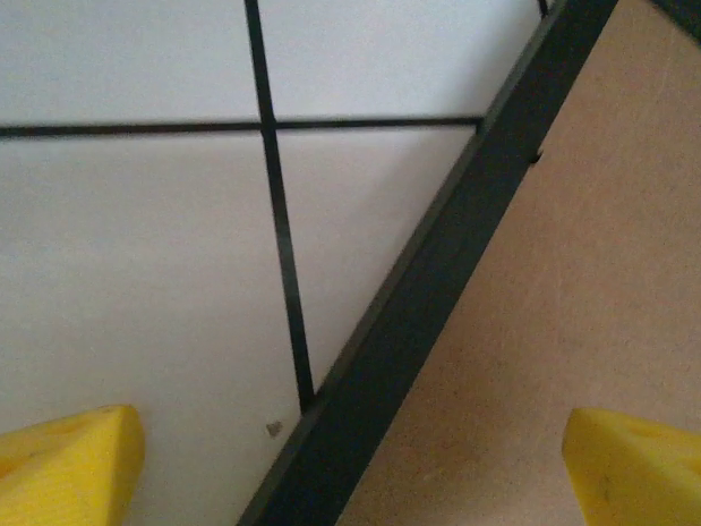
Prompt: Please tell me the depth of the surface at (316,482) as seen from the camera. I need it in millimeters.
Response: Depth: 97 millimeters.

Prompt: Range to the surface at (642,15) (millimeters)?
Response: 166 millimeters, roughly.

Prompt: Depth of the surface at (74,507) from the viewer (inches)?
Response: I'd estimate 2.8 inches.

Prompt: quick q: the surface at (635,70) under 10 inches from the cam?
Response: Yep

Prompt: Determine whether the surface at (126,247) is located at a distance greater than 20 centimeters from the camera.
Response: Nope

